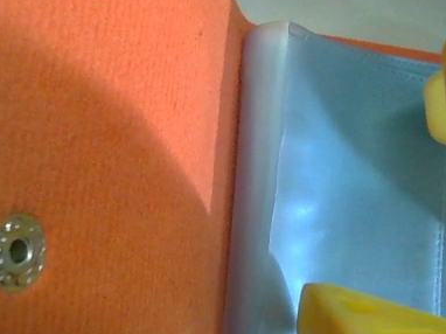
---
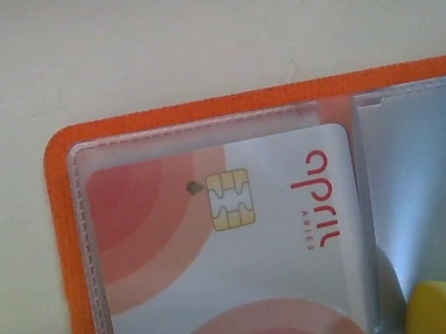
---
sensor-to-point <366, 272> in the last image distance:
103 mm
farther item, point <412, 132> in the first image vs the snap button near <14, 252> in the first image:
point <412, 132> in the first image
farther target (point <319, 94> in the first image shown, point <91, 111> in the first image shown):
point <319, 94> in the first image shown
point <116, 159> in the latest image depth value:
96 mm
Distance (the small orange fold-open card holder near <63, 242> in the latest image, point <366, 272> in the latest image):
64 mm
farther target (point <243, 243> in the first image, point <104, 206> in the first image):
point <243, 243> in the first image
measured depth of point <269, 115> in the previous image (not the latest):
99 mm
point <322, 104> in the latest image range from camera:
102 mm
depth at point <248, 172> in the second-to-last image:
97 mm
